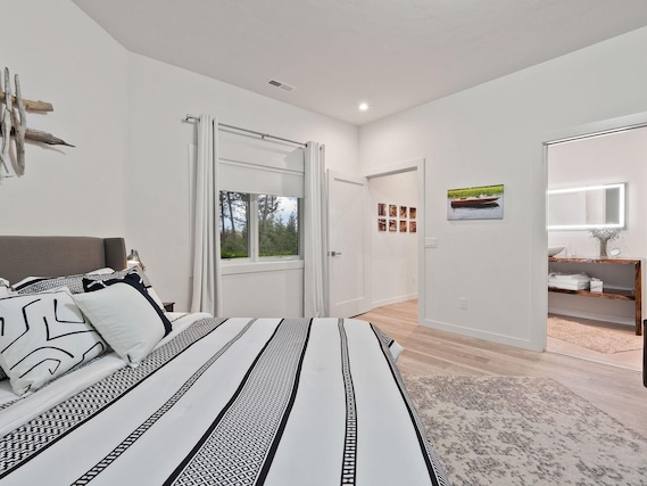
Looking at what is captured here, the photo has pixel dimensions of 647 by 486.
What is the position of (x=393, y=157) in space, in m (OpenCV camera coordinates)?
(0.96, -1.17, 4.51)

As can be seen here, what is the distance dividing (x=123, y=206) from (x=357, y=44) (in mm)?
2478

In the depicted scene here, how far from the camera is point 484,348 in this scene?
3.36m

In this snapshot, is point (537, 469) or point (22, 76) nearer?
point (537, 469)

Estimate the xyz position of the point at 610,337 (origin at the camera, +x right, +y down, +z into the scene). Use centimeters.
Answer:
(316, 104, 369)

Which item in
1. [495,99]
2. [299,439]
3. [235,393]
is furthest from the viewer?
[495,99]

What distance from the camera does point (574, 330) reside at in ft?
13.0

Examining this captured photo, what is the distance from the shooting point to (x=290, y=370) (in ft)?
4.11

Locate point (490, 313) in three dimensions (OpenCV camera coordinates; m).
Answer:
(1.81, 0.77, 3.60)

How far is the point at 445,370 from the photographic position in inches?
111

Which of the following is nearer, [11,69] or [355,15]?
[11,69]

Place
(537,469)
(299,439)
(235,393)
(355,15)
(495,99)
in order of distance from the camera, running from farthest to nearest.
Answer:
(495,99) → (355,15) → (537,469) → (235,393) → (299,439)

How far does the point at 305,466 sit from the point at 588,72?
3851 millimetres

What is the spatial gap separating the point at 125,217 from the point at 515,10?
3513 mm

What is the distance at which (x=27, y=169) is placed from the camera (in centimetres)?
201

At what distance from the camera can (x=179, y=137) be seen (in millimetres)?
3209

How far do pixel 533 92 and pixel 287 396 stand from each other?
3.72 meters

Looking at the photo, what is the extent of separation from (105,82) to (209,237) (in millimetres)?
1545

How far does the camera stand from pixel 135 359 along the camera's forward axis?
1.34 m

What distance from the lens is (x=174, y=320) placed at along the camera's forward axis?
2.02 m

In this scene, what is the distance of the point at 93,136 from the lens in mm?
2497

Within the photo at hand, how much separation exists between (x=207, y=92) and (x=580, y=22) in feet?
10.9

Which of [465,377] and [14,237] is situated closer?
[14,237]
